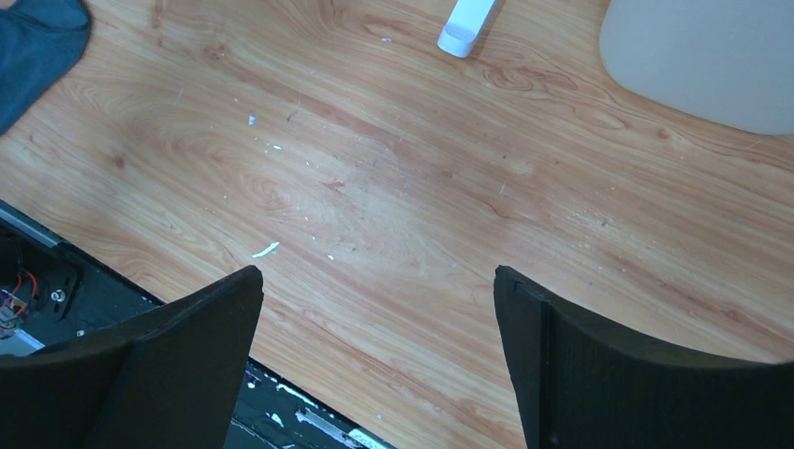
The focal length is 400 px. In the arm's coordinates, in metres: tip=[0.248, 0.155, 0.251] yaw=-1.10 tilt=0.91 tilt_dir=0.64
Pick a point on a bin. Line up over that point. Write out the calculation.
Bin: pixel (702, 56)
Going straight down, the gripper lands at: (438, 249)
Gap right in the image ≈ 0.211 m
Gap up in the image ≈ 0.157 m
Image right, in the arm's axes = (cos(yaw), sin(yaw)) = (cos(-1.10), sin(-1.10)) = (0.454, -0.891)
Image up, in the arm's axes = (-sin(yaw), cos(yaw)) = (0.891, 0.454)
Move = gap right × image right + gap up × image up = 0.211 × (0.454, -0.891) + 0.157 × (0.891, 0.454) = (0.236, -0.117) m
Target = tip + move = (0.248, 0.155) + (0.236, -0.117) = (0.484, 0.038) m
Length of the move = √(0.236² + (-0.117)²) = 0.263 m
Lined up already (within 0.02 m)? 0.263 ≥ 0.02, so no
